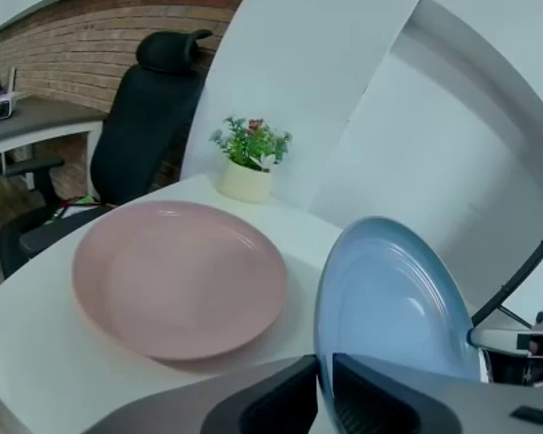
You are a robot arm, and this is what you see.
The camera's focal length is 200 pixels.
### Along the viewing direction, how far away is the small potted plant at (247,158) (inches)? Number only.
19.6

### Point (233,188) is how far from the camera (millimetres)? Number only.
504

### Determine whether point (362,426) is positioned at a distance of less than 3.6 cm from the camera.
Nope.

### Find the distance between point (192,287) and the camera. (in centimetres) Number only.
24.2

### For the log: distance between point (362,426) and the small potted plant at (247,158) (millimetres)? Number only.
510

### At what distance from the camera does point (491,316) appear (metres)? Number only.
0.385

